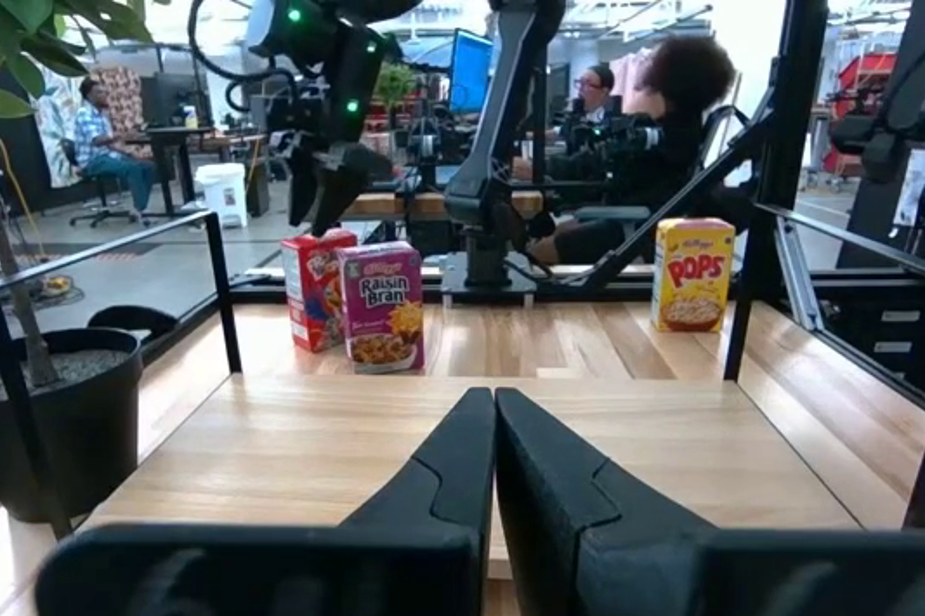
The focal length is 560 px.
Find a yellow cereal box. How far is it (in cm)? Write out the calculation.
Position in the image: (695, 243)
Edges: (689, 330), (697, 220)
Size in the image = √((697 − 689)² + (330 − 220)²) = 110 px
Real size ≈ 12.5 cm
Depth = focal length × real size ÷ size in the image = 560 × 12.5 ÷ 110 = 63.6 cm
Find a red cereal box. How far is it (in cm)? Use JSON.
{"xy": [313, 285], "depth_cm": 58.8}
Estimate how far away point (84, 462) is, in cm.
36.1
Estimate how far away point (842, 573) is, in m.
0.036
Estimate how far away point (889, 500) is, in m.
0.360
